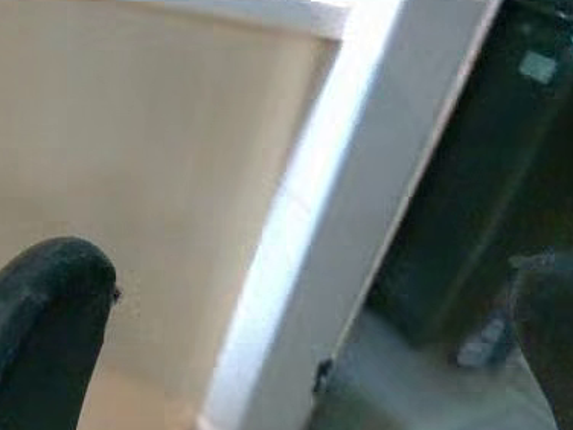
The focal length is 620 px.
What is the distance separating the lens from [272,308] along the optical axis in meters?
0.78

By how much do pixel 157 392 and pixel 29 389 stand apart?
2.690 feet

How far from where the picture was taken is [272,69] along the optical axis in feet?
2.17

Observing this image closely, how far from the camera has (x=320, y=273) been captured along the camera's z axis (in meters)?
0.79

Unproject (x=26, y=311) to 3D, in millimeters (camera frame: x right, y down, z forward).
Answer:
(-30, 11, 70)

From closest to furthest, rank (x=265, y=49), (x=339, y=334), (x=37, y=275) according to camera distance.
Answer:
(x=37, y=275), (x=265, y=49), (x=339, y=334)

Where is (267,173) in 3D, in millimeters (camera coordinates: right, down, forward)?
(-23, -50, 741)

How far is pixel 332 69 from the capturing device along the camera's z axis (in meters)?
0.67

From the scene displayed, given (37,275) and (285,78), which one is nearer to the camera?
(37,275)

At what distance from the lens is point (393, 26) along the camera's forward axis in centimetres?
64.0

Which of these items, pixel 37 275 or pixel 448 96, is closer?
pixel 37 275

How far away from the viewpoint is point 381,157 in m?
0.74

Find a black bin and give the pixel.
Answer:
(535,145)

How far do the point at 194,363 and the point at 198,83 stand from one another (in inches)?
16.37

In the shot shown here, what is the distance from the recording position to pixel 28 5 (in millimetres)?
473

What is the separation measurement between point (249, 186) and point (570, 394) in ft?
2.17

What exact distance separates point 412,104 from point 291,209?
184 millimetres

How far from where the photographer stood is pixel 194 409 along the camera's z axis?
2.990 feet
